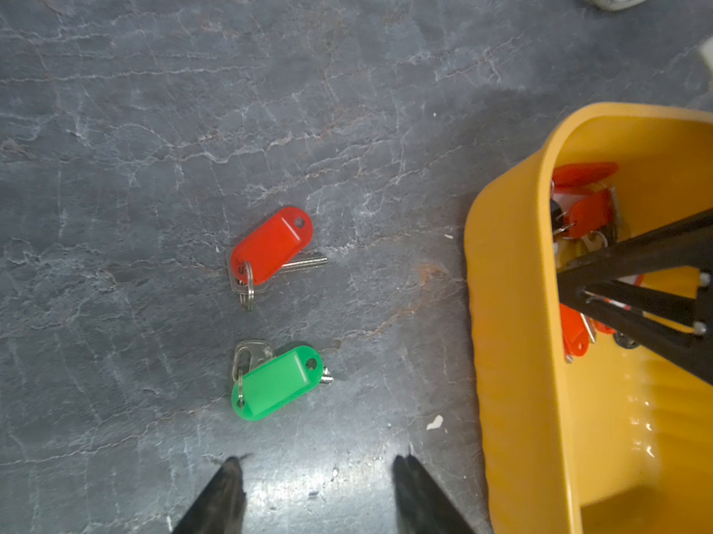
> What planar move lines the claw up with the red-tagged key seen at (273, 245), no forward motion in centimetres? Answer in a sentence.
To point right at the red-tagged key seen at (273, 245), I need to shift 2.4 cm to the left and 3.2 cm up.
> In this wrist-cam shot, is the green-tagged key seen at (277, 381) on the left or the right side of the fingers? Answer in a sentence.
The side of the gripper that the green-tagged key seen at (277, 381) is on is the left.
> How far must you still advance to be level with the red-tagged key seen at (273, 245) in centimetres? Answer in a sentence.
To be level with the red-tagged key seen at (273, 245), the gripper must still advance 9.6 cm.
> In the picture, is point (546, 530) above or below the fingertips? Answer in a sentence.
Point (546, 530) appears below the fingertips in the picture.
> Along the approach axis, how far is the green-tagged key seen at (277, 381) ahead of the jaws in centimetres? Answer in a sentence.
Projected onto the approach axis, the distance from the fingertips to the green-tagged key seen at (277, 381) comes to 6.3 cm.
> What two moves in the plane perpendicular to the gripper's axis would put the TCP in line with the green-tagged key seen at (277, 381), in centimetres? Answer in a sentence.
The alignment correction needed for the green-tagged key seen at (277, 381) in the end effector's frame is 2.1 cm to the left and 2.4 cm down.
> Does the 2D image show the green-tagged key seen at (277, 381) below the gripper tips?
No.
